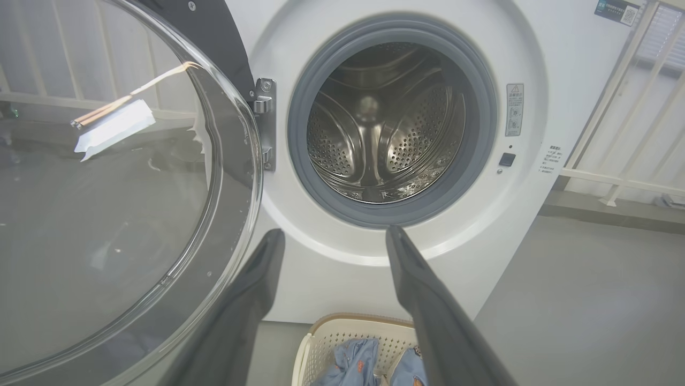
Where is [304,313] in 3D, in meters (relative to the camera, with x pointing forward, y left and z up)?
(0.568, 0.074, -0.272)

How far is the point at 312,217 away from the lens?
467mm

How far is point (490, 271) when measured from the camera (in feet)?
1.706

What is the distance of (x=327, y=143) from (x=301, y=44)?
1.248ft

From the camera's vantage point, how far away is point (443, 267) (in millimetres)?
512

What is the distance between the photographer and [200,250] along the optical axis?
306 mm

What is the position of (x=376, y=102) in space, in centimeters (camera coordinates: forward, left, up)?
(69.3, -9.6, 21.8)

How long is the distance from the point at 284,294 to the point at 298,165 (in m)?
0.278

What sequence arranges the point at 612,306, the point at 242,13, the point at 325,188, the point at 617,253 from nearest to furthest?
1. the point at 242,13
2. the point at 325,188
3. the point at 612,306
4. the point at 617,253

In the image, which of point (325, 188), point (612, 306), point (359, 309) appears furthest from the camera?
point (612, 306)

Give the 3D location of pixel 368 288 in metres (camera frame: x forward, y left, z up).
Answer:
(0.534, -0.059, -0.203)

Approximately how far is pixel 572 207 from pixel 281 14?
1.454 m

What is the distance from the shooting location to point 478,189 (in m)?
0.454

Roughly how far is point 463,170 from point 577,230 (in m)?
1.115

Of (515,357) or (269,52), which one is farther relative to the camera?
(515,357)

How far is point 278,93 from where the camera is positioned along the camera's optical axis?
0.372 m

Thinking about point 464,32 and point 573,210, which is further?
point 573,210

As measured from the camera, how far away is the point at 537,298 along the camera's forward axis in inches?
30.36

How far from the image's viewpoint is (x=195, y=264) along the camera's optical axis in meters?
0.303

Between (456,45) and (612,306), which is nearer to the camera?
(456,45)

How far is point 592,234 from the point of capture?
110.7cm

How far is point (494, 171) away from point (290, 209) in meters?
0.347

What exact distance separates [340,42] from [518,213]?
0.406 metres
